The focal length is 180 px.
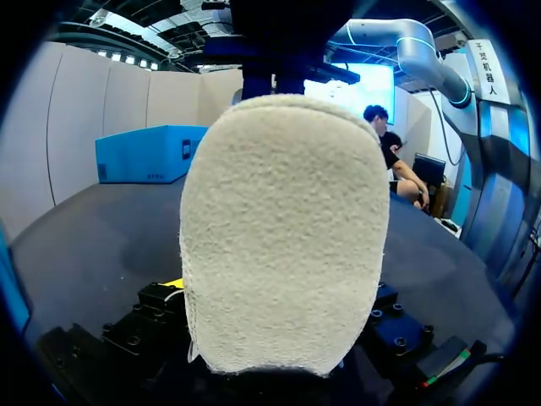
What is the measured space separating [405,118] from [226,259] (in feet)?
9.16

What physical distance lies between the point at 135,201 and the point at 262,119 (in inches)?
13.57

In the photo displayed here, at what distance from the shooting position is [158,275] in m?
0.13

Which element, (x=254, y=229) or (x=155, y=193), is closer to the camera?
(x=254, y=229)

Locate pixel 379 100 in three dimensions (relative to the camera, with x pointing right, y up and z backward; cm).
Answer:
(107.9, 104.6, -127.1)

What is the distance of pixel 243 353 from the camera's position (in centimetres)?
4.4

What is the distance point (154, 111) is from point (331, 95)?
7.488 ft

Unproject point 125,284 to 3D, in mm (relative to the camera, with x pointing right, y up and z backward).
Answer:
(-128, -69, -110)

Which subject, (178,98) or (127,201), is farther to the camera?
(178,98)

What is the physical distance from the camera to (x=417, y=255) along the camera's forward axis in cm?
17.6

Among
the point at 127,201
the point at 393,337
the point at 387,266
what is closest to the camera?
the point at 393,337

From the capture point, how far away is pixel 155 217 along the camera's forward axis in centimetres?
22.8

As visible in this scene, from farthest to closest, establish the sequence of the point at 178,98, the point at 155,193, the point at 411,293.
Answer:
the point at 178,98
the point at 155,193
the point at 411,293

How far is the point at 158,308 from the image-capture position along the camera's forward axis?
0.182 ft

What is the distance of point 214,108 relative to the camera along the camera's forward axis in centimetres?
223.1

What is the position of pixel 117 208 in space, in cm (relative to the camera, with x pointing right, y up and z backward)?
(-27.7, -0.2, -23.9)

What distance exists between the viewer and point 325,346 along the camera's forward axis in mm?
44

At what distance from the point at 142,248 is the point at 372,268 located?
212 millimetres

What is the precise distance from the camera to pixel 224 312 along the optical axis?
4.5 centimetres

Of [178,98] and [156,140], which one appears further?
[178,98]

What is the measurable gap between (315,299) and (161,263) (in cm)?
16.1

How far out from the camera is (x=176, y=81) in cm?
186.5

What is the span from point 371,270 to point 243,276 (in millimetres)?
38
